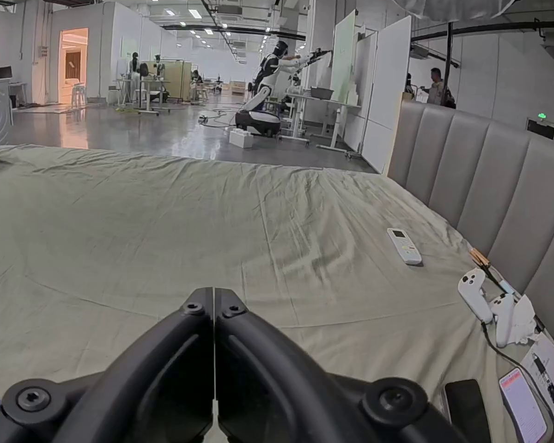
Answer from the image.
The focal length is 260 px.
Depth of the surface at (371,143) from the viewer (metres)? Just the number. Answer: 3.19
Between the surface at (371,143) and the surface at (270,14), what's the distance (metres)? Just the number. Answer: 5.50
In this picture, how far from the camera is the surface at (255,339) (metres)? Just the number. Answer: 0.08
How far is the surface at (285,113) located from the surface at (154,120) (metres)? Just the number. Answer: 2.69
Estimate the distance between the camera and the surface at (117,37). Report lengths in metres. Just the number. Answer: 4.73
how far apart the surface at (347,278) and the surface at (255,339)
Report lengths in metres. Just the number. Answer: 0.45
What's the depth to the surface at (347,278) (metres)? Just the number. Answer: 0.49
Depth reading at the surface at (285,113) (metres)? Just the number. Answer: 5.20
